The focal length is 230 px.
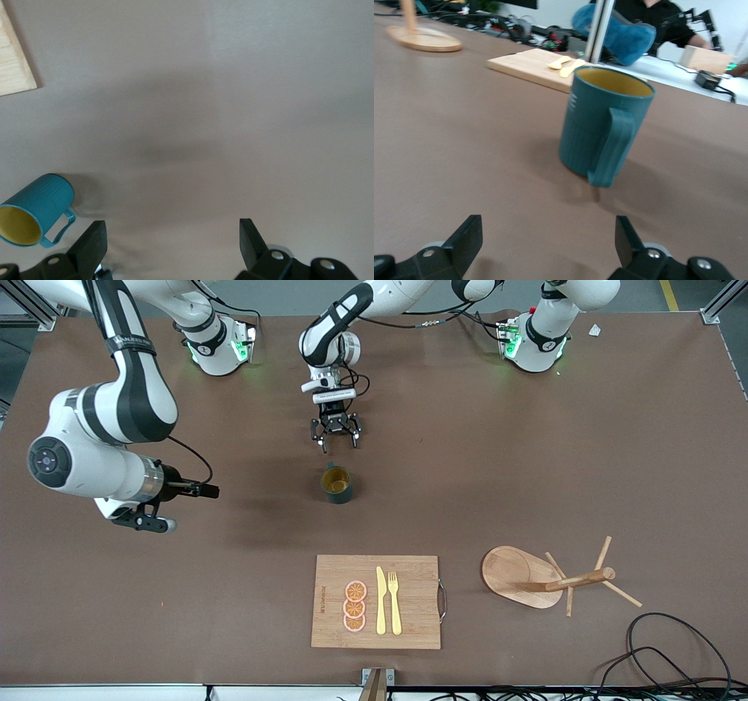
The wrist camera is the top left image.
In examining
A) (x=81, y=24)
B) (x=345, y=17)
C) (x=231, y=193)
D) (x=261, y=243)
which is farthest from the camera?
(x=231, y=193)

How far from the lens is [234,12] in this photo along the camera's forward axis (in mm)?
304

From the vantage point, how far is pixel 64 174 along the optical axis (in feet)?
1.37

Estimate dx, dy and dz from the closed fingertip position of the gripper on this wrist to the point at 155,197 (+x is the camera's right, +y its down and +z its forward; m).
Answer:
(-0.051, 0.047, 0.256)

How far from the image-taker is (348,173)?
14.63 inches

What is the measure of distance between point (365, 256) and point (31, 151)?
2.139 feet

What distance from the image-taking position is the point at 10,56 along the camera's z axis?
345 mm

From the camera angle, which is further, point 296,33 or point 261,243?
point 296,33

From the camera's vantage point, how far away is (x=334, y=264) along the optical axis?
93mm

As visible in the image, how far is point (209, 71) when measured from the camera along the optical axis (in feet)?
1.09

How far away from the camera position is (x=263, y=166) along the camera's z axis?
380 mm

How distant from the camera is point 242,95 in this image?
0.34m

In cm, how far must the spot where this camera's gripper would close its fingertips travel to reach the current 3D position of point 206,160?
22.6

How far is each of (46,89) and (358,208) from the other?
565 mm

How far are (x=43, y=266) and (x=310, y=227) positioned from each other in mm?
442

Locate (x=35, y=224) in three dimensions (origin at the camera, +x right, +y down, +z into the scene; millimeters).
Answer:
(-264, 144, 387)

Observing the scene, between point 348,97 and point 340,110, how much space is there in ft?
0.07

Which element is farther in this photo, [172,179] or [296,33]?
[172,179]

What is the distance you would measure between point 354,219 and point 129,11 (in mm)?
507

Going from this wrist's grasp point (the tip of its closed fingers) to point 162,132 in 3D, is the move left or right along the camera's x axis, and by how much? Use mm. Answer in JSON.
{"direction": "left", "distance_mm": 32}

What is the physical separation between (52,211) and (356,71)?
1.663 feet

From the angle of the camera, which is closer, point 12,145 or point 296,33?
point 296,33

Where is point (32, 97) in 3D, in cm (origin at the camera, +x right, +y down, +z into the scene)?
(-25.8, -7.2, 37.0)

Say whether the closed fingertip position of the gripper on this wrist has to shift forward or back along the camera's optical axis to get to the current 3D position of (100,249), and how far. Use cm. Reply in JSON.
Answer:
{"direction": "back", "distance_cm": 2.4}

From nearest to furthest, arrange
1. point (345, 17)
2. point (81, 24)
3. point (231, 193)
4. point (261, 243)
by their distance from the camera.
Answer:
point (261, 243) → point (345, 17) → point (81, 24) → point (231, 193)

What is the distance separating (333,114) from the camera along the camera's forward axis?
1.117 feet

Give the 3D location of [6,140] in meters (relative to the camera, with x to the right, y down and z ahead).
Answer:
(-0.325, 0.000, 0.400)
